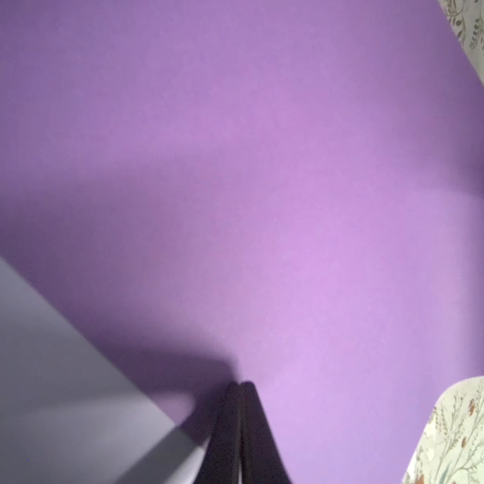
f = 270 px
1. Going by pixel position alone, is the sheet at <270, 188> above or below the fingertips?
above
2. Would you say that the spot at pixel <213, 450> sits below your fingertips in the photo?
yes
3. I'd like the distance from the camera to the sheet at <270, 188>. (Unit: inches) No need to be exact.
4 inches
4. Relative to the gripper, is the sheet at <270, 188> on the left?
no
